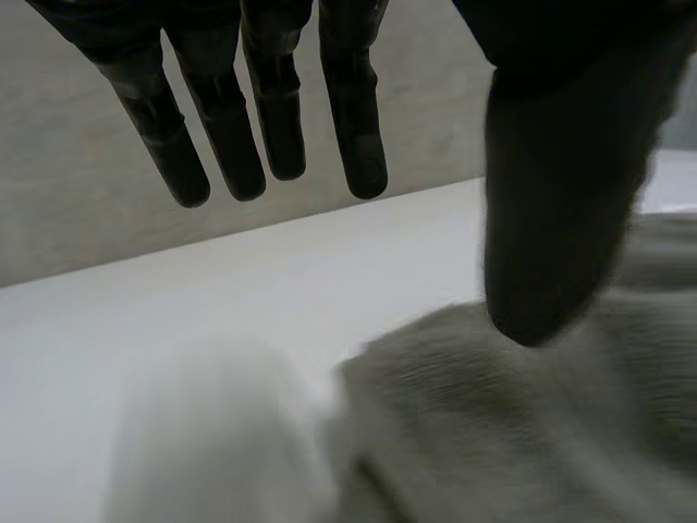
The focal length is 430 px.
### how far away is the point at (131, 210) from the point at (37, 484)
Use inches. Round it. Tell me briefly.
Best guess: 15 inches.

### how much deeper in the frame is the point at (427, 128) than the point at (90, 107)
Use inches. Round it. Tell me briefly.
8 inches.

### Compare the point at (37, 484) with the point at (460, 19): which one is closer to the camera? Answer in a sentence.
The point at (37, 484) is closer to the camera.

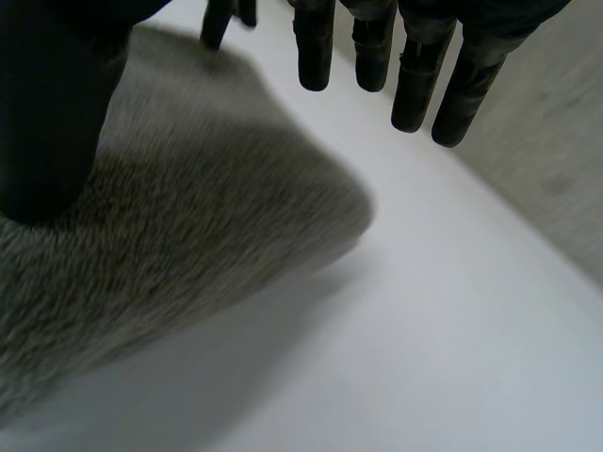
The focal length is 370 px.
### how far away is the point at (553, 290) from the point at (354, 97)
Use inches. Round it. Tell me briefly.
Best guess: 16 inches.

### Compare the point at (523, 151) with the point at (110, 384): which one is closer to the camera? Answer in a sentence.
The point at (110, 384) is closer to the camera.

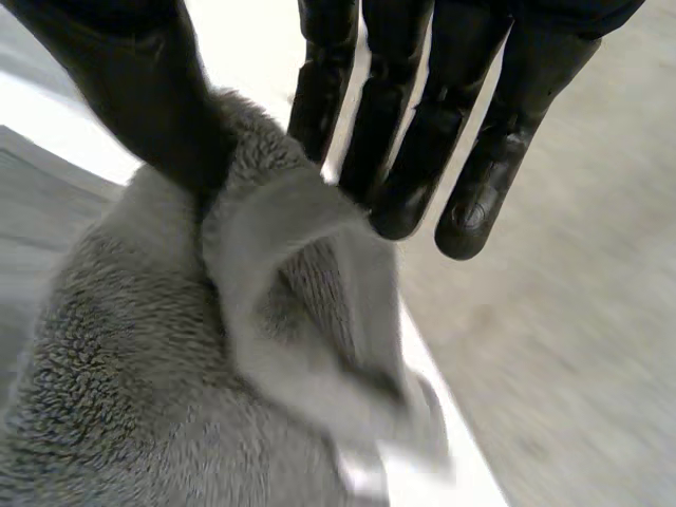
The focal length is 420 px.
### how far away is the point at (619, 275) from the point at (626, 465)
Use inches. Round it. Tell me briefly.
Best guess: 9 inches.

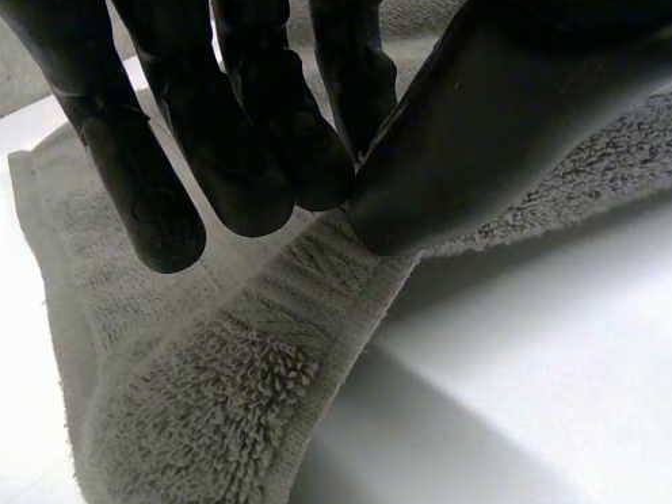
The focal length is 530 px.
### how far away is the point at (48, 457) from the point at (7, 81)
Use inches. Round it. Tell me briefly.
Best guess: 20 inches.

